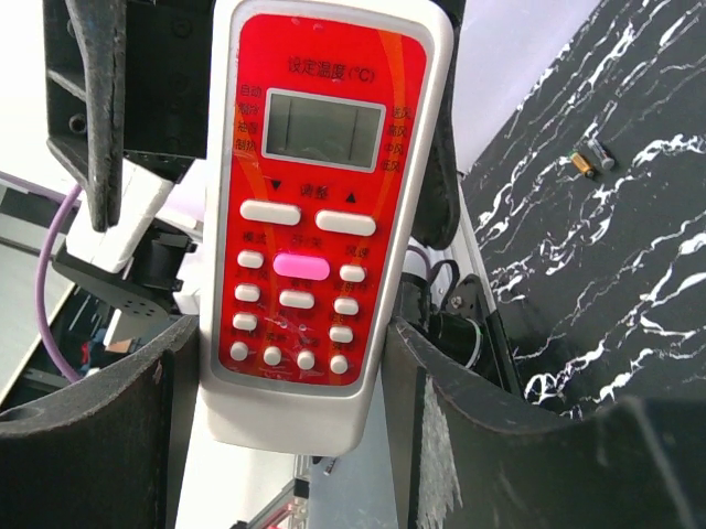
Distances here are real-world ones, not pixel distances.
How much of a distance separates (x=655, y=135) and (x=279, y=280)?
42.9 centimetres

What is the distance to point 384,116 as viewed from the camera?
0.370 ft

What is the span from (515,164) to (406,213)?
21.04 inches

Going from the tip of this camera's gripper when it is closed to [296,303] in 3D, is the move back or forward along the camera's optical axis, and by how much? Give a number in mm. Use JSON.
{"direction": "back", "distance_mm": 19}

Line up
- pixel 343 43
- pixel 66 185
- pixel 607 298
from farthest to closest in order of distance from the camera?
pixel 66 185 → pixel 607 298 → pixel 343 43

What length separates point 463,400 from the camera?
0.08 meters

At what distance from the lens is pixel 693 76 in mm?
417

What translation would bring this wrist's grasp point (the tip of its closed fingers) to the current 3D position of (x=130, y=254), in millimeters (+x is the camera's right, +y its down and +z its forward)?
(-184, -29, 274)

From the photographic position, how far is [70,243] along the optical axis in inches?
16.27

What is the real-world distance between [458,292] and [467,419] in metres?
0.55

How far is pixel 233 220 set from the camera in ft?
0.39

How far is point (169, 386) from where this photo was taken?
10.5 cm

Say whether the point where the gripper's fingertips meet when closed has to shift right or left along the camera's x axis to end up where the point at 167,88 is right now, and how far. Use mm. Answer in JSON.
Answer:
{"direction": "left", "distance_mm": 47}

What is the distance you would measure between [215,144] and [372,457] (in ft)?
2.09

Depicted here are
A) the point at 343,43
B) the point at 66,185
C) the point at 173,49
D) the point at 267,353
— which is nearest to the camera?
the point at 343,43

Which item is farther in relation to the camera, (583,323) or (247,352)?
(583,323)

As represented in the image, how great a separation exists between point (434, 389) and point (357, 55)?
2.88 inches

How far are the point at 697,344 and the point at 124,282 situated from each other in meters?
0.47

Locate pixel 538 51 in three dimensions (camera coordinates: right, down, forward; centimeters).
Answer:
(23.7, -27.3, 63.0)

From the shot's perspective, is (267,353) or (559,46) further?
(559,46)

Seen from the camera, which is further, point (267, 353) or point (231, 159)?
point (267, 353)

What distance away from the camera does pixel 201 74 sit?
165mm

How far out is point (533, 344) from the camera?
1.536 feet

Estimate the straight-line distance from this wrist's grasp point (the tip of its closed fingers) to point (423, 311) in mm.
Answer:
347

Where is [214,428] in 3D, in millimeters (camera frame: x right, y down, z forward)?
(-42, 50, 141)

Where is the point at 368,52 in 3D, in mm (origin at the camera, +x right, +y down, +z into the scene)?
(3, -47, 107)

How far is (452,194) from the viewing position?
0.14 meters
